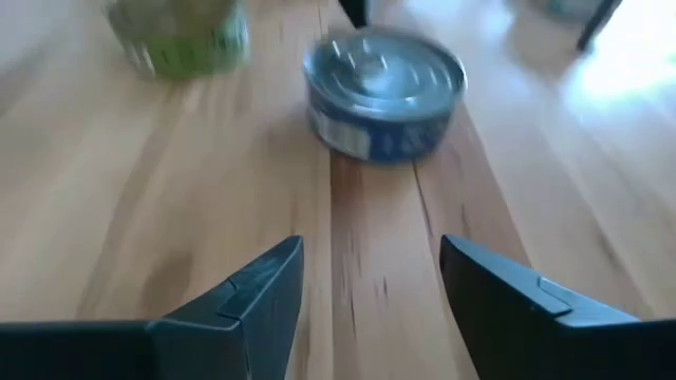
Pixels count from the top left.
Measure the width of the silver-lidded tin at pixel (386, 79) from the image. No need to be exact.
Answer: Roughly 8 centimeters
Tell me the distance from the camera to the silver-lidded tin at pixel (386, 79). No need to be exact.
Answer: Roughly 18 centimeters
